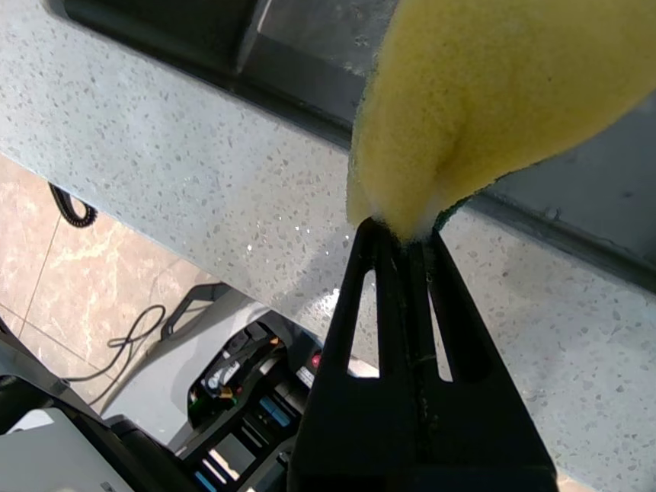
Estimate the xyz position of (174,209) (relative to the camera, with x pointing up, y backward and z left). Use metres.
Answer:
(0.022, -0.308, 0.094)

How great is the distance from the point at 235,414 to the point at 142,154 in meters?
0.828

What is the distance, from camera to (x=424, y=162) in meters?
0.121

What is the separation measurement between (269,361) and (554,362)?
0.938 m

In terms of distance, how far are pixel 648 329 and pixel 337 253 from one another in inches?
6.51

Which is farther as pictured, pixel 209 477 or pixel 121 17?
pixel 209 477

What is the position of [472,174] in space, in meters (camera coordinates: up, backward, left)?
(0.019, -0.127, -0.038)

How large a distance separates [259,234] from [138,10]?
0.783 ft

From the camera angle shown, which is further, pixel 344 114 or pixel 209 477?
pixel 209 477

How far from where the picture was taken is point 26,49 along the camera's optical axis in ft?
1.086

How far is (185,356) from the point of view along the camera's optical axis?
1.159 metres

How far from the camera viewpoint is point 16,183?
1.791 meters

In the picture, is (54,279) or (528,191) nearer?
(528,191)

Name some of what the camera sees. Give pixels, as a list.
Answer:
- sponge (508, 91)

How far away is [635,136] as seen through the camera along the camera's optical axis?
41.2 centimetres

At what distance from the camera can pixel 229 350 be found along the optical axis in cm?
115.0

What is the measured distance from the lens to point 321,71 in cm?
50.1

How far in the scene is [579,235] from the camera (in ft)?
1.423
